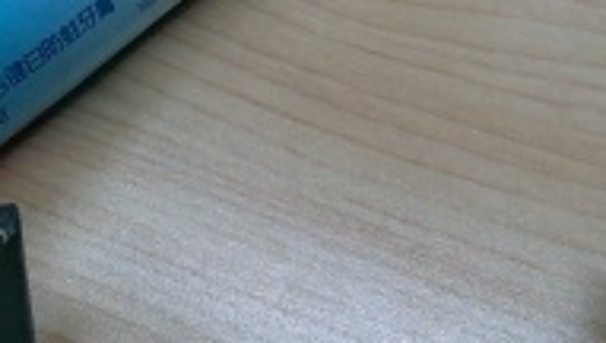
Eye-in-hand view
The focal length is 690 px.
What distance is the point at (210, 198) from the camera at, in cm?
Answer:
about 11.1 centimeters
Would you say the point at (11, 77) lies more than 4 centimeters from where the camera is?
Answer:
yes
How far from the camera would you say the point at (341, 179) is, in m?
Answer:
about 0.113 meters
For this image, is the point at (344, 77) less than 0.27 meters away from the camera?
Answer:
yes
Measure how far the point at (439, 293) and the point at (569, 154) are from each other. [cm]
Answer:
about 3.4 centimeters
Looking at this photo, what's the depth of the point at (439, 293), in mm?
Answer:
about 104 millimeters
